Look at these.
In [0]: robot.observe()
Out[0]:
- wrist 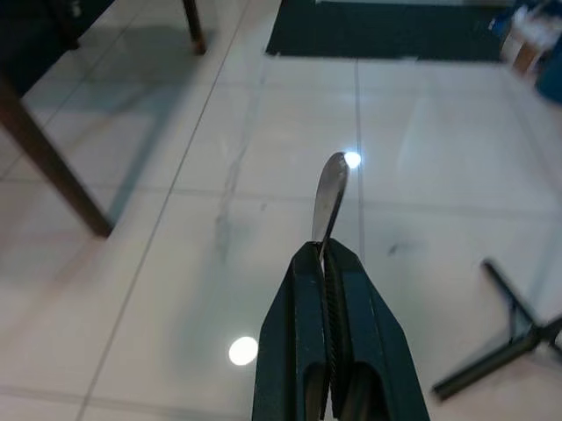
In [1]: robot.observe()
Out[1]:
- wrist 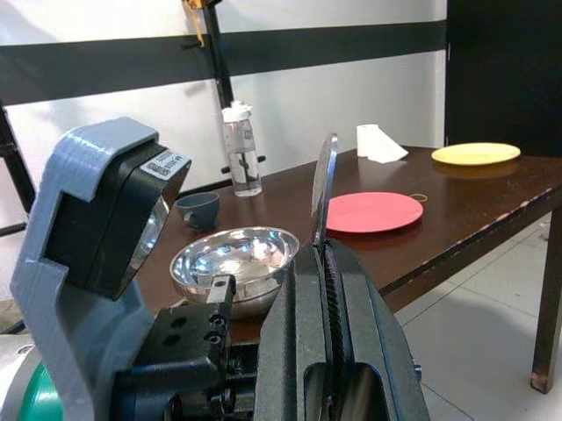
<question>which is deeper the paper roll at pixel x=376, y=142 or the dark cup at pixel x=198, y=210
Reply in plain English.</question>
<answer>The paper roll.</answer>
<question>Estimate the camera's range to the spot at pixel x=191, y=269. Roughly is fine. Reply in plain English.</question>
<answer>The depth is 48 cm.</answer>
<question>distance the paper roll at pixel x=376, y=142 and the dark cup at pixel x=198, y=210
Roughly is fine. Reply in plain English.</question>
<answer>Best guess: 59 cm.</answer>
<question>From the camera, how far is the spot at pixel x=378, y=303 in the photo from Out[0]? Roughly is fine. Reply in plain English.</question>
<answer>About 8 cm from the camera.</answer>
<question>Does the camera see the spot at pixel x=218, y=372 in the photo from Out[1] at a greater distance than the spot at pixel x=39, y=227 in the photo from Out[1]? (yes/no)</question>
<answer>yes</answer>
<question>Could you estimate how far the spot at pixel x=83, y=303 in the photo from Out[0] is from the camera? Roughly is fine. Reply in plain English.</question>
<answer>About 83 cm from the camera.</answer>
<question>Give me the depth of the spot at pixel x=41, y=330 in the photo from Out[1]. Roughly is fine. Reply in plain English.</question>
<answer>The spot at pixel x=41, y=330 in the photo from Out[1] sits about 10 cm away.</answer>
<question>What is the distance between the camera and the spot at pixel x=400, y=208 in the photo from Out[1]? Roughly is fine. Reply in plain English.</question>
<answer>Depth: 66 cm.</answer>
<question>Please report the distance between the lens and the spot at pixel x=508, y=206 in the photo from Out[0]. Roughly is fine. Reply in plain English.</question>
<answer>92 cm or so.</answer>
